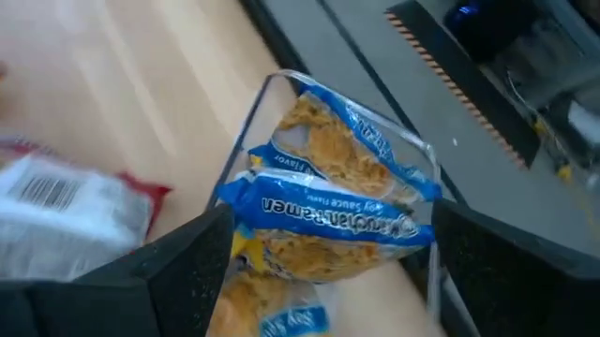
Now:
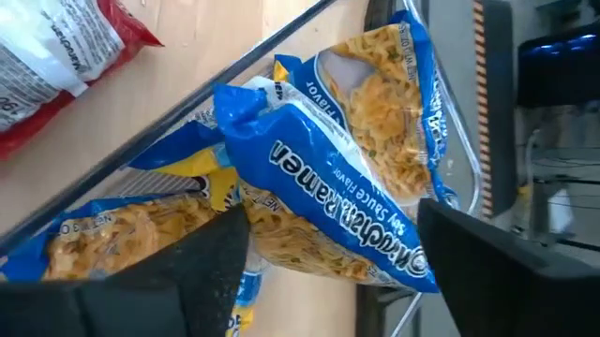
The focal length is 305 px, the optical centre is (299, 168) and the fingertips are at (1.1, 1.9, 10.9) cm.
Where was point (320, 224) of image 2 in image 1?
[318, 233]
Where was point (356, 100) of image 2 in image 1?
[311, 149]
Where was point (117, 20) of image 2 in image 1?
[142, 190]
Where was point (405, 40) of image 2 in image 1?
[314, 99]
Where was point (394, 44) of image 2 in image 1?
[309, 105]
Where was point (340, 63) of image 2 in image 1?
[287, 133]
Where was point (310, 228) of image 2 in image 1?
[316, 239]
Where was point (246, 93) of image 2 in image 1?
[235, 184]
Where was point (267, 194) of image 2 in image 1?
[276, 231]
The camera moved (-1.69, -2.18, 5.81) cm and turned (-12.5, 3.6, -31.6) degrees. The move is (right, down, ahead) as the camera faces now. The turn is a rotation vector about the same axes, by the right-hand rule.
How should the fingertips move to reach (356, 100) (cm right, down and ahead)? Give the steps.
Same point in image 1: (311, 149)
Lens distortion: small
With the camera's turn undone = (311, 149) rotated by (12.5, -3.6, 31.6) degrees = (320, 88)
Disparity in x = 320 - 356 = -36 px
Pixels from centre = 320 - 299 = 21 px
Depth = (focal length * move right - pixels from centre * move ahead) / disparity = (305 * (-1.69) - 21 * 5.81) / (-36) = (-515.45 - 122.01) / (-36) = -637.46 / (-36) = 17.7 cm
Right of the camera = (x - centre x) * depth / focal length = (356 - 299) * 17.7 / 305 = 3.3 cm
Down from the camera = (y - centre y) * depth / focal length = (100 - 168) * 17.7 / 305 = -3.9 cm
Offset = (right, down, depth) - fingertips = (3.3, -3.9, 17.7) - (1.1, 1.9, 10.9) = (2.2, -5.8, 6.8) cm
Between the fingers? no
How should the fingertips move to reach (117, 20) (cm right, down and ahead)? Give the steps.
Same point in image 1: (142, 190)
Lens distortion: small
With the camera's turn undone = (142, 190) rotated by (12.5, -3.6, 31.6) degrees = (142, 28)
Disparity in x = 142 - 117 = 25 px
Pixels from centre = 142 - 299 = -157 px
Depth = (focal length * move right - pixels from centre * move ahead) / disparity = (305 * (-1.69) - (-157) * 5.81) / 25 = (-515.45 - (-912.17)) / 25 = 396.72 / 25 = 15.9 cm
Right of the camera = (x - centre x) * depth / focal length = (117 - 299) * 15.9 / 305 = -9.5 cm
Down from the camera = (y - centre y) * depth / focal length = (20 - 168) * 15.9 / 305 = -7.7 cm
Offset = (right, down, depth) - fingertips = (-9.5, -7.7, 15.9) - (1.1, 1.9, 10.9) = (-10.6, -9.6, 5.0) cm
Between the fingers? no
